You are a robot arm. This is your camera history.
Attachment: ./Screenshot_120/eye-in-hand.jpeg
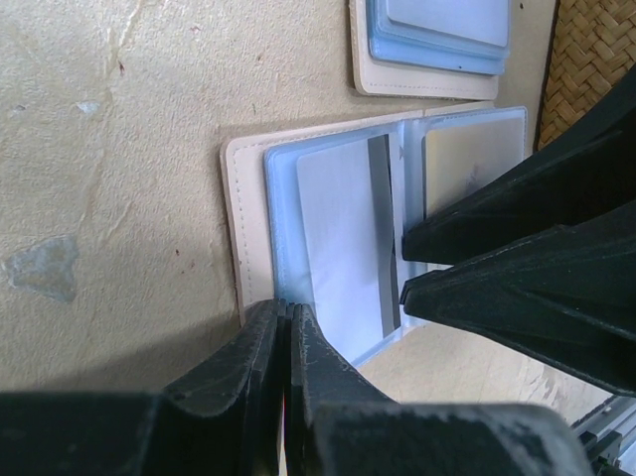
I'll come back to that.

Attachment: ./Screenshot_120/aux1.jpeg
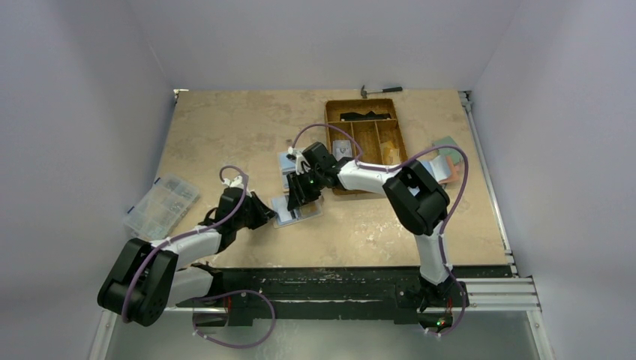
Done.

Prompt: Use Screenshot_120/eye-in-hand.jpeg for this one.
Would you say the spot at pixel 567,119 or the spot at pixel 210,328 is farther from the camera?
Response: spot at pixel 567,119

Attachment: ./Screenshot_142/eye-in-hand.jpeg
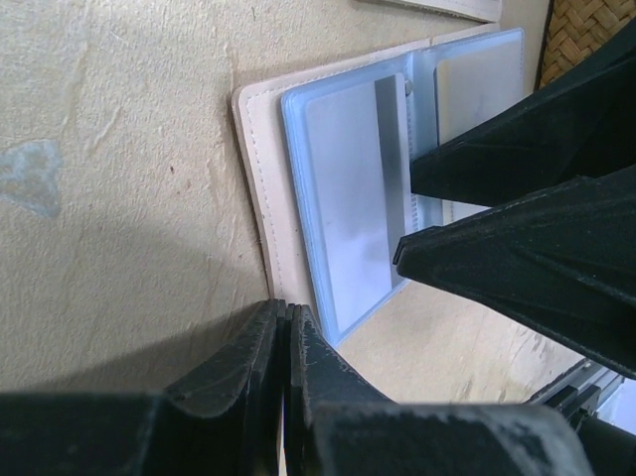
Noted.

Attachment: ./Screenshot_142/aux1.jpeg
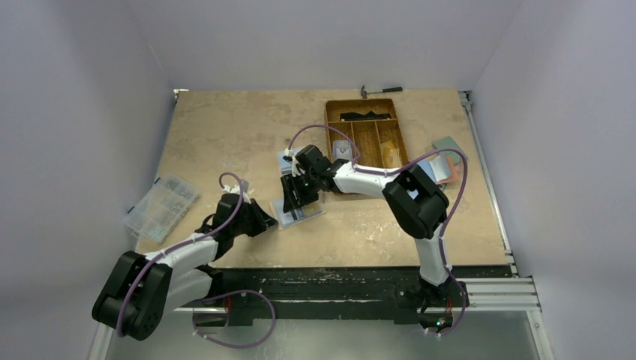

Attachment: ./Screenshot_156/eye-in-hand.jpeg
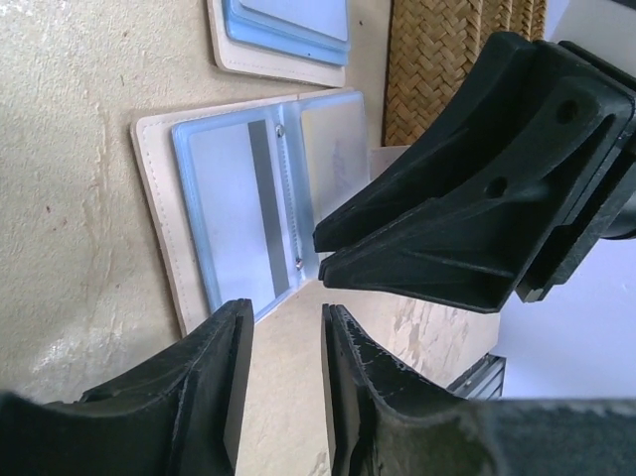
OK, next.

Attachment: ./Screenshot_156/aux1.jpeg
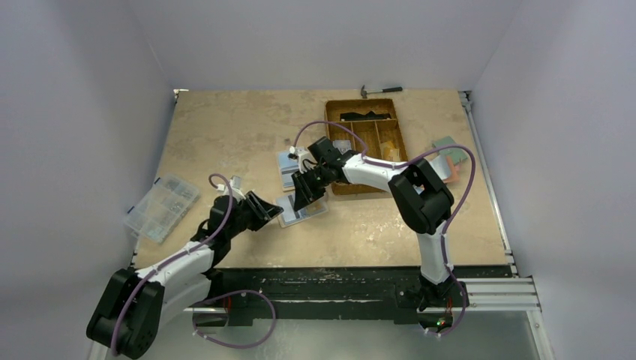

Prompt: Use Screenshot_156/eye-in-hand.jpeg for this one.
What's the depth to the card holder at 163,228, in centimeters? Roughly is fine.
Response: 16

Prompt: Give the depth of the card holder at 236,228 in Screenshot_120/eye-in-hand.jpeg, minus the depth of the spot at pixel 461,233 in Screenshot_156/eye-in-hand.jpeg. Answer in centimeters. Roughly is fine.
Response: -4

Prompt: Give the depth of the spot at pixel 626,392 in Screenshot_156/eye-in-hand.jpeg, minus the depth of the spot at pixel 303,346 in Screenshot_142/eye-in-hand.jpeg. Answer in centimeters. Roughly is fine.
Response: 58

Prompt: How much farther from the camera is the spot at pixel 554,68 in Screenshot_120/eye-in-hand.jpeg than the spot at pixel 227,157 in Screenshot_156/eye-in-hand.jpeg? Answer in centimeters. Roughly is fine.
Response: 7

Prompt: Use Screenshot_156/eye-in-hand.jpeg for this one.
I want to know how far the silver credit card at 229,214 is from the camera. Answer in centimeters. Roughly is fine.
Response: 18

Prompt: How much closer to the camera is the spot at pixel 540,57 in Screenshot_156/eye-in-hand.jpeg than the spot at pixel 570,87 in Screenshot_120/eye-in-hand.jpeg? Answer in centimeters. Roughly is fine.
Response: 7

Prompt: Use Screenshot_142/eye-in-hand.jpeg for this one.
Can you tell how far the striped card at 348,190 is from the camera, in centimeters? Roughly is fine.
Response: 15

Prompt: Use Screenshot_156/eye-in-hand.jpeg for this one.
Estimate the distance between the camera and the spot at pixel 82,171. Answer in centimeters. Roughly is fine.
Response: 14

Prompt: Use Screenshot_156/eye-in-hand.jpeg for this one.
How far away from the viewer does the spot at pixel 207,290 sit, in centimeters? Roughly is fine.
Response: 18

